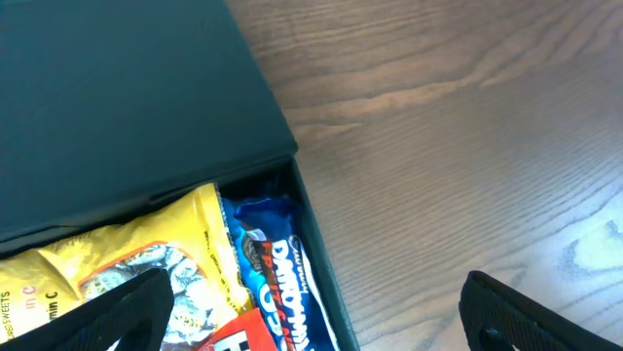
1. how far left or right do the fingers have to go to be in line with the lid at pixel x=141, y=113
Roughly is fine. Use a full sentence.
The left-right offset of the lid at pixel x=141, y=113 with respect to the end effector is 0.10 m left.
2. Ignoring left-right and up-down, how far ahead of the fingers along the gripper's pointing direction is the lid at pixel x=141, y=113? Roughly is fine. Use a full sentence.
Looking down the gripper's axis, the fingertips are behind the lid at pixel x=141, y=113 by 0.10 m.
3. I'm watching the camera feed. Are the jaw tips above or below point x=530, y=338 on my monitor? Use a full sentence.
The jaw tips appear above point x=530, y=338 in the picture.
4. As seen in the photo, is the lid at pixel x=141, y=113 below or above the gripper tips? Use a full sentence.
In the photo, the lid at pixel x=141, y=113 is above the gripper tips.
